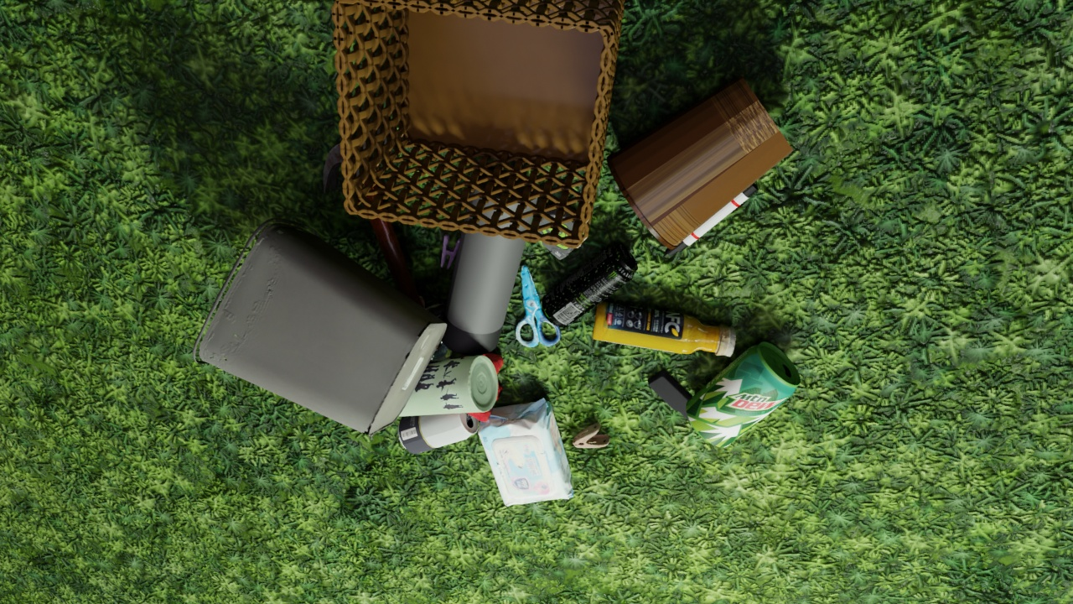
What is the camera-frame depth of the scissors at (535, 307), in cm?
106.9
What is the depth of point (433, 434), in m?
1.15
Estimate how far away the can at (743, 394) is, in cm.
104.9
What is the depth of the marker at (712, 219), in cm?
95.5
